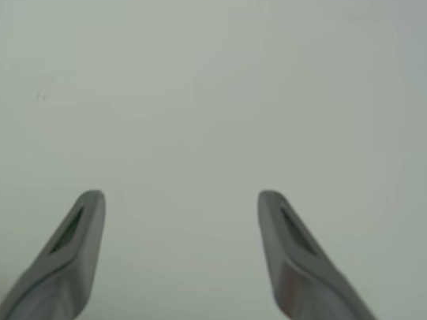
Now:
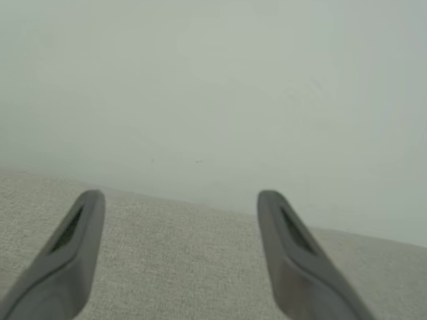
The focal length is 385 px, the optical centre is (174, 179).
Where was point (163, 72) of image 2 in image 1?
[213, 231]
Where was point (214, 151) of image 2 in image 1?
[255, 308]
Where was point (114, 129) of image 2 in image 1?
[162, 276]
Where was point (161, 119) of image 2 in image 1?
[207, 272]
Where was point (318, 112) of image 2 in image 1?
[359, 282]
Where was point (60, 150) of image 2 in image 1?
[111, 288]
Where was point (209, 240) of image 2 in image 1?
out of view
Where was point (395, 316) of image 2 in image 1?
out of view
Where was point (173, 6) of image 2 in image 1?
[225, 178]
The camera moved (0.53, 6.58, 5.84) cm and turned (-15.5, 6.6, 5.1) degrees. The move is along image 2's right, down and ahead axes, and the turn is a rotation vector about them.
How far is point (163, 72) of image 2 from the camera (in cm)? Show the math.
Match in image 1: (213, 231)
Lens distortion: small
Corrected for the turn = (213, 231) rotated by (15.5, -6.6, -5.1) degrees = (168, 125)
Shift in y = 125 − 72 = 53 px
Pixels from centre = 125 − 179 = -54 px
Depth = (focal length × move down − pixels from centre × move ahead) / shift = (385 × 6.58 − (-54) × 5.84) / 53 = (2533.3 − (-315.36)) / 53 = 2848.66 / 53 = 53.7 cm
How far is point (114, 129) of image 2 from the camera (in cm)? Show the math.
Match in image 1: (162, 276)
Lens distortion: small
Corrected for the turn = (162, 276) rotated by (15.5, -6.6, -5.1) degrees = (122, 173)
Shift in y = 173 − 129 = 44 px
Pixels from centre = 173 − 179 = -6 px
Depth = (focal length × move down − pixels from centre × move ahead) / shift = (385 × 6.58 − (-6) × 5.84) / 44 = (2533.3 − (-35.04)) / 44 = 2568.34 / 44 = 58.4 cm
